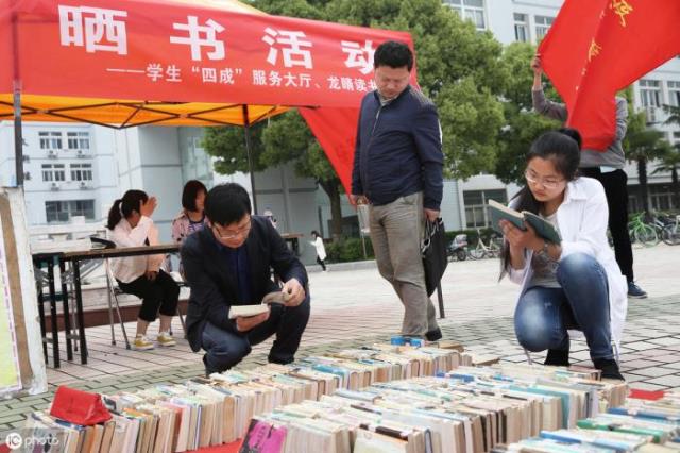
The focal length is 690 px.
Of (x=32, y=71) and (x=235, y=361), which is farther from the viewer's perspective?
(x=32, y=71)

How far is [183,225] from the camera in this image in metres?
6.16

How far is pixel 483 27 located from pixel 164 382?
27.7 m

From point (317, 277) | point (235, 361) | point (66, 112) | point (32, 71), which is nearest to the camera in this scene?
point (235, 361)

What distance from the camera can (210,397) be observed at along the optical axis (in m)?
2.46

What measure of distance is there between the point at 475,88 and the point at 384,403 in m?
20.0

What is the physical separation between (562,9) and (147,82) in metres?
2.89

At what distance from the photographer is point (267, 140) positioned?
70.8 feet

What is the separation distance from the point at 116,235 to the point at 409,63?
9.73ft

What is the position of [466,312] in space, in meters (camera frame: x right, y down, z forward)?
(1.19, 0.80, 6.46)

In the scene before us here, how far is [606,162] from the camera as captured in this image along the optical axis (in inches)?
213

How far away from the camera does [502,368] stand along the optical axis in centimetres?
252

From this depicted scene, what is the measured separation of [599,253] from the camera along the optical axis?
9.62 feet

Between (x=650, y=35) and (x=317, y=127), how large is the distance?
324 cm

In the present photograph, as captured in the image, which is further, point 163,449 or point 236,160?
point 236,160

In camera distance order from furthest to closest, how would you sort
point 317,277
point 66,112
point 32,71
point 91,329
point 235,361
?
point 317,277 → point 91,329 → point 66,112 → point 32,71 → point 235,361

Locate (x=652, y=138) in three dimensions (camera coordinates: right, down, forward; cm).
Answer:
(1178, -330, 2602)

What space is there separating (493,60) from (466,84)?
156cm

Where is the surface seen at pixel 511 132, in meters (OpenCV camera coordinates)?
(5.98, -3.28, 24.09)

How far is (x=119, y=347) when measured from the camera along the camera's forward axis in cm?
605

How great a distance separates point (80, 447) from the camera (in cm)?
212

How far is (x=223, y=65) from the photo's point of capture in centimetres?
515

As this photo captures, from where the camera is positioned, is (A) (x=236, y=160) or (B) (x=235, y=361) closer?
(B) (x=235, y=361)
